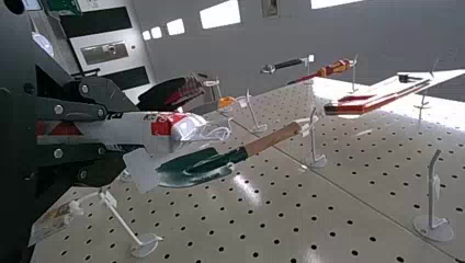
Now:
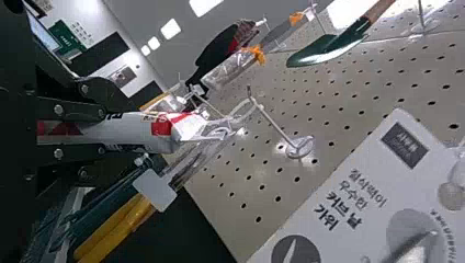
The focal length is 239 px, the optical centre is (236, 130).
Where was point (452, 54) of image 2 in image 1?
[306, 207]
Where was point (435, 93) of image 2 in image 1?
[265, 246]
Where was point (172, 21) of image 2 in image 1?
[180, 21]
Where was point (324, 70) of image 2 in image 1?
hidden
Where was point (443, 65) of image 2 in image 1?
[293, 216]
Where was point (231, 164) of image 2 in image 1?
[90, 231]
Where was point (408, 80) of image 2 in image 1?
[263, 217]
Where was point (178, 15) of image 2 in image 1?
[186, 18]
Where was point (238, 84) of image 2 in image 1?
hidden
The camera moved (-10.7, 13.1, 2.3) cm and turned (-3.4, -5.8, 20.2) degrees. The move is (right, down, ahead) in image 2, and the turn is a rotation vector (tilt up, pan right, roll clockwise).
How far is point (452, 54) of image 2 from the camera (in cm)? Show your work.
Match in image 1: (306, 207)
Lens distortion: small
With the camera's turn undone = (306, 207) rotated by (3.4, 5.8, -20.2) degrees = (352, 161)
Parallax in y = 161 − 54 = 107 px
Pixels from centre = 161 − 130 = 31 px
Depth = (focal length × move down − pixels from centre × move ahead) ÷ parallax = (239 × 13.1 − 31 × 2.3) ÷ 107 = (3130.9 − 71.3) ÷ 107 = 3059.6 ÷ 107 = 28.6 cm
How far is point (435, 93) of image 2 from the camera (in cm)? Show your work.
Match in image 1: (265, 246)
Lens distortion: small
With the camera's turn undone = (265, 246) rotated by (3.4, 5.8, -20.2) degrees = (325, 211)
Parallax in y = 211 − 93 = 118 px
Pixels from centre = 211 − 130 = 81 px
Depth = (focal length × move down − pixels from centre × move ahead) ÷ parallax = (239 × 13.1 − 81 × 2.3) ÷ 118 = (3130.9 − 186.3) ÷ 118 = 2944.6 ÷ 118 = 25.0 cm
